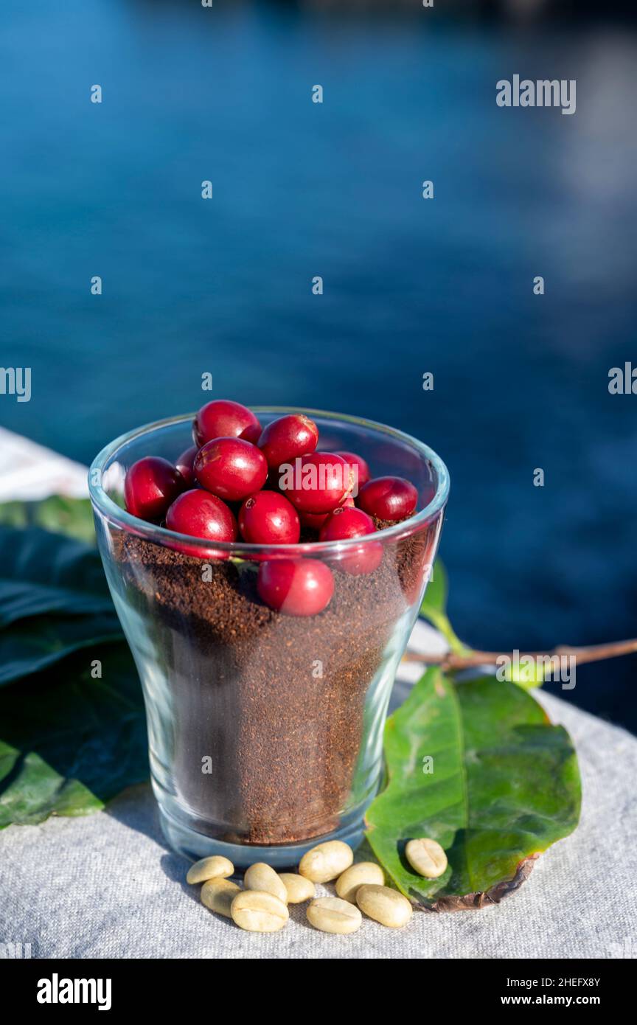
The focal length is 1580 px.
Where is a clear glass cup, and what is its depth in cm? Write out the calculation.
Location: (258, 664)
Edge pixels: (249, 863), (279, 408)
Span in pixels = √((279 - 249)² + (863 - 408)²) = 456 px
Actual span ≈ 9.2 cm
Depth = focal length · actual span / span in pixels = 1580 · 9.2 / 456 = 31.9 cm
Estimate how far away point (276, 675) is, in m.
0.31
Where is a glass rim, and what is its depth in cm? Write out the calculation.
Location: (248, 547)
Edge pixels: (91, 495), (447, 492)
Span in pixels = √((447 - 91)² + (495 - 492)²) = 356 px
Actual span ≈ 7.0 cm
Depth = focal length · actual span / span in pixels = 1580 · 7.0 / 356 = 31.1 cm
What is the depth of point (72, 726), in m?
0.36
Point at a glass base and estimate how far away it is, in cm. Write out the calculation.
Location: (253, 851)
Edge pixels: (171, 845), (362, 841)
Span in pixels = √((362 - 171)² + (845 - 841)²) = 191 px
Actual span ≈ 4.0 cm
Depth = focal length · actual span / span in pixels = 1580 · 4.0 / 191 = 33.1 cm
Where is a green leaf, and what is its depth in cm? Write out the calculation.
Location: (472, 788)
Edge pixels: (444, 909), (499, 682)
Span in pixels = √((499 - 444)² + (909 - 682)²) = 234 px
Actual span ≈ 5.2 cm
Depth = focal length · actual span / span in pixels = 1580 · 5.2 / 234 = 35.1 cm
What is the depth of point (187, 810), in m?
0.33
